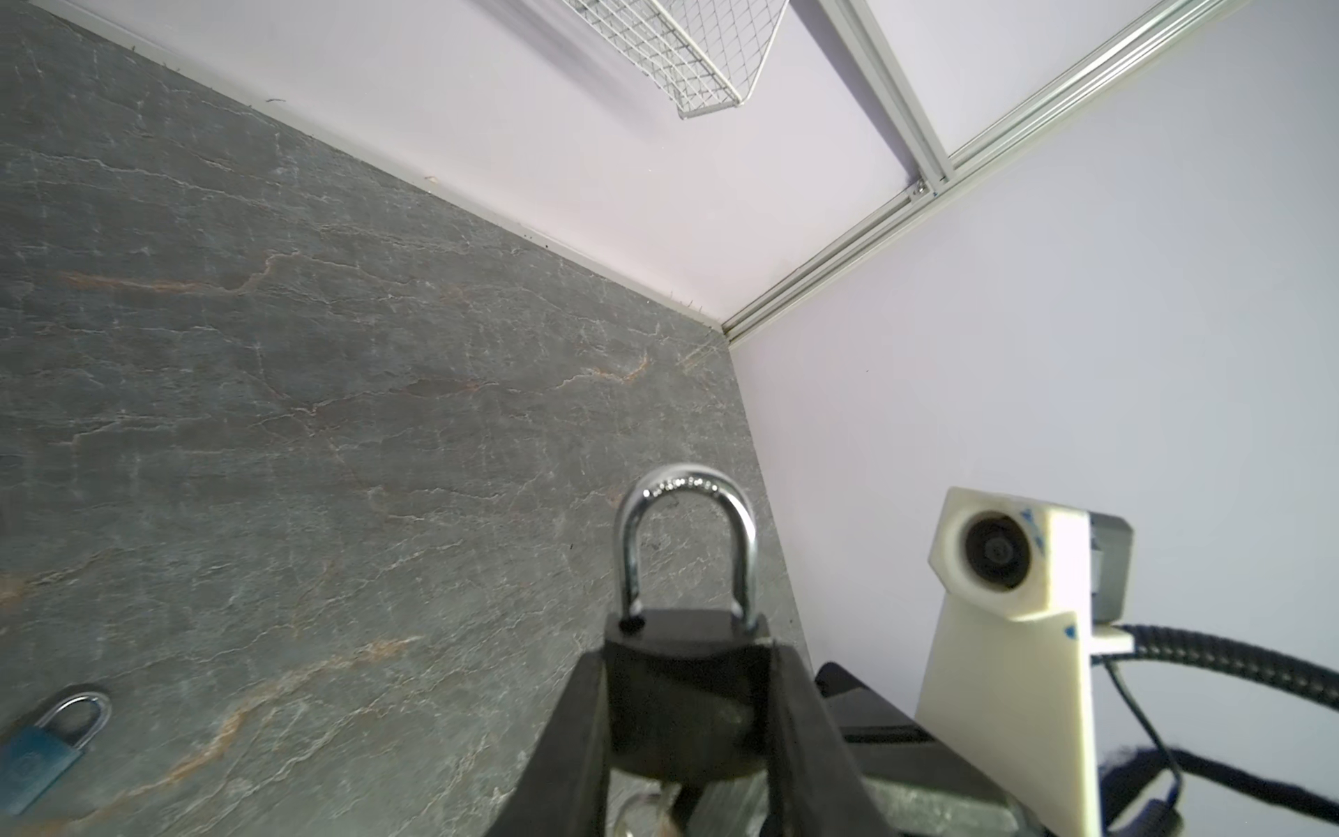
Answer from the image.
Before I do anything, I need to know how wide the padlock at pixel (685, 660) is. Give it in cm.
A grasp on the padlock at pixel (685, 660) requires a jaw opening of about 3.1 cm.

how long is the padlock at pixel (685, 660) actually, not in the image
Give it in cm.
Physically, the padlock at pixel (685, 660) is about 5.5 cm in length.

